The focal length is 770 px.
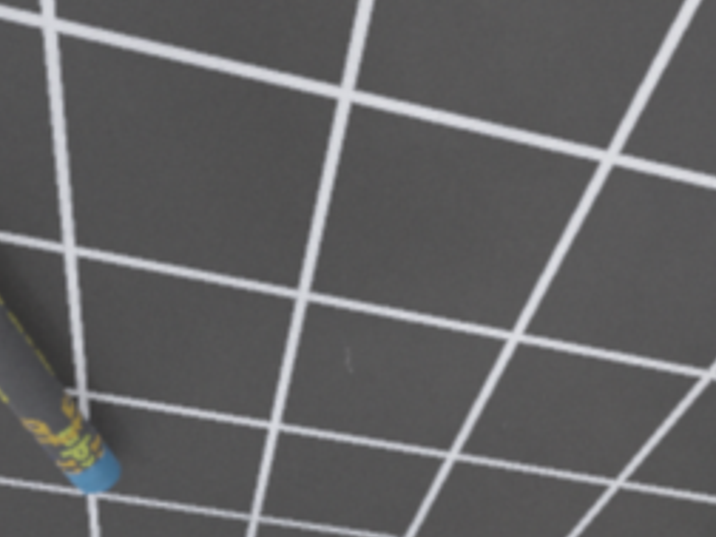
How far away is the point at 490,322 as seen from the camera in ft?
0.64

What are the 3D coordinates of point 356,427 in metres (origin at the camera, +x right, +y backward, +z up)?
(0.000, -0.227, -0.048)

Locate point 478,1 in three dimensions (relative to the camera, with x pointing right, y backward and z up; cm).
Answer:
(2.2, -14.2, 4.7)

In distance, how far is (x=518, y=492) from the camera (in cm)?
24.5

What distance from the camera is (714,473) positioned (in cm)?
23.2

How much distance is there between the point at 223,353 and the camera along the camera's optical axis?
0.21 metres

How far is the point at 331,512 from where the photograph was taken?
10.24 inches

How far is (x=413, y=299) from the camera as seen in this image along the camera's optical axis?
0.625 feet

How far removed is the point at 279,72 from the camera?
0.503 feet

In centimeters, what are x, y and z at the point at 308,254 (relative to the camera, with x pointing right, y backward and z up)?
(-1.2, -18.3, 0.3)

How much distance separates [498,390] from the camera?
8.33 inches

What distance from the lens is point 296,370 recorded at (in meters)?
0.21
